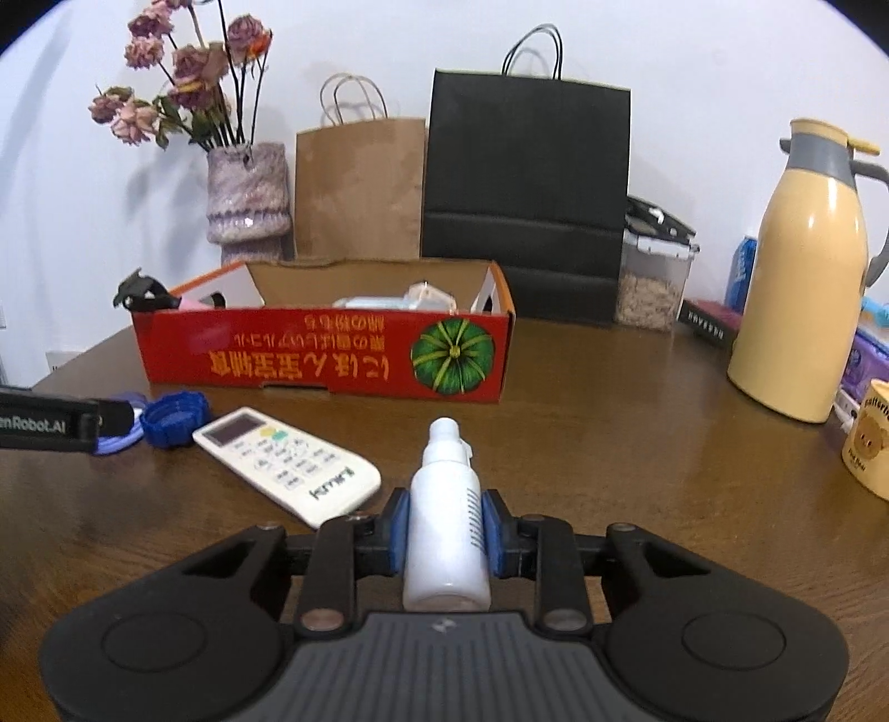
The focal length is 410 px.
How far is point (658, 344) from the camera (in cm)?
46.2
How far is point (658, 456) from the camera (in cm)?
25.4
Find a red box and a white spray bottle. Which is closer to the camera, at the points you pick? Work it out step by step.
Red box: pixel (328, 355), depth: about 29.1 cm
White spray bottle: pixel (447, 533), depth: about 11.4 cm
Comparison: 11.4 < 29.1
Closer to the camera: white spray bottle
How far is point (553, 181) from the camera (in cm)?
43.4
